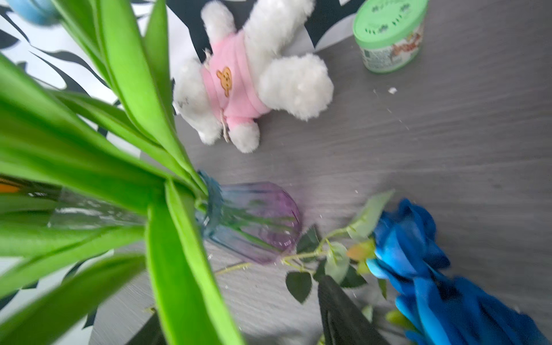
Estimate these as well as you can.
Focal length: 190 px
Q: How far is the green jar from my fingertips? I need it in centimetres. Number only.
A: 25.4
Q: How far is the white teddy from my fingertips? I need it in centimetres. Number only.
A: 26.2
